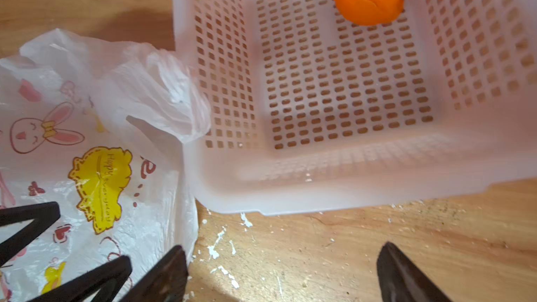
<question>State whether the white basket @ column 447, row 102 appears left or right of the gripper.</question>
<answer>Easy: right.</answer>
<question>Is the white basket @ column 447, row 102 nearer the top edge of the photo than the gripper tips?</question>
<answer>Yes.</answer>
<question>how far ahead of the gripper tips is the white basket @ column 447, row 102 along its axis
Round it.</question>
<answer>Looks like 15 centimetres.</answer>
